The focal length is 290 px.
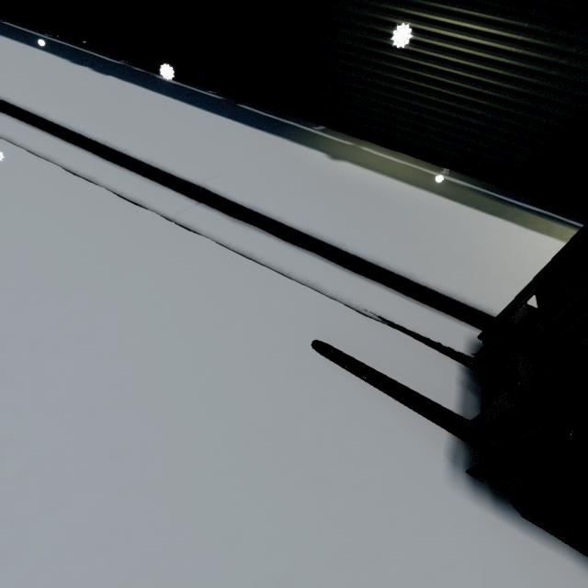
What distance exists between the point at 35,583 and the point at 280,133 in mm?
5459

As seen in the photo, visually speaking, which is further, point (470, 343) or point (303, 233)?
point (303, 233)

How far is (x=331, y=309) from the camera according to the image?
238cm

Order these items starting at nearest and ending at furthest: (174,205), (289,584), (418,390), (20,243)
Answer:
(289,584) < (418,390) < (20,243) < (174,205)

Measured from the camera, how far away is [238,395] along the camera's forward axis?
1.67 meters

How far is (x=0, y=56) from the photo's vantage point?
16.5 ft

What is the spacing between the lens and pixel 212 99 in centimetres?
586

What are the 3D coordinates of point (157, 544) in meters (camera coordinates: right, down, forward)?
(-0.54, 0.98, 1.15)

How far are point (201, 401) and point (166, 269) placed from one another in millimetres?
1163

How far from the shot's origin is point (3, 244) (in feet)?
7.11

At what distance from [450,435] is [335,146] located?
15.6 ft

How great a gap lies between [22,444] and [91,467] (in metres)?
0.33

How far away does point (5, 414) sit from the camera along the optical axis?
1376 mm

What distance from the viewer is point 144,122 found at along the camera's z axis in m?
4.01

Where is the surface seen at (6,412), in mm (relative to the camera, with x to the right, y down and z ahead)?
(-1351, 556, 1384)

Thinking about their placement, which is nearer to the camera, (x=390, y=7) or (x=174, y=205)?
(x=174, y=205)

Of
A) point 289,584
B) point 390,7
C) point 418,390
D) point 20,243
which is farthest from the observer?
point 390,7

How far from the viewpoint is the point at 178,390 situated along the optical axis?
1.63 meters

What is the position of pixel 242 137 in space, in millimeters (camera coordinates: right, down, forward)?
(-775, -2339, 4391)

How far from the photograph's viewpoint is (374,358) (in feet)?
6.80

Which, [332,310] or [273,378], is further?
[332,310]

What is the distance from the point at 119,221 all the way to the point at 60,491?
216cm

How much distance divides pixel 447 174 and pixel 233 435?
5.64m
